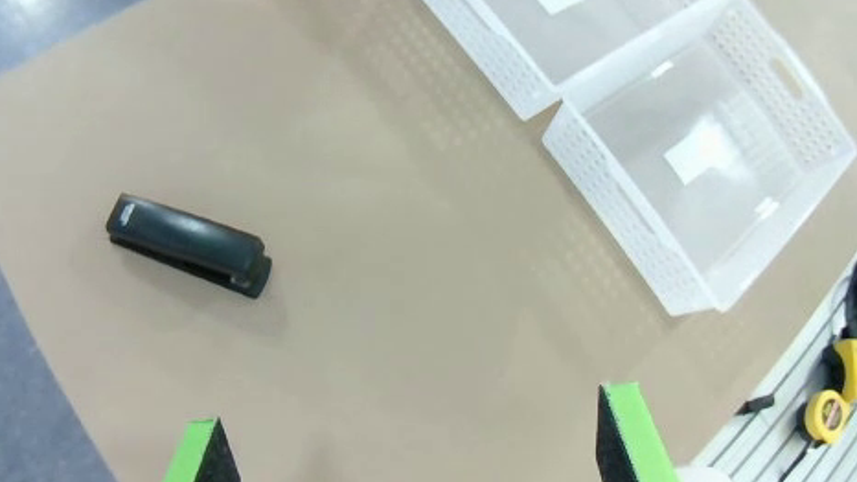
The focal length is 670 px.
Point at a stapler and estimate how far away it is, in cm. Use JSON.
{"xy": [190, 243], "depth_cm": 43.3}
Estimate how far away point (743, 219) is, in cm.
57.8
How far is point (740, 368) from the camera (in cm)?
52.9
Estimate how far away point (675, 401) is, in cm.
51.0
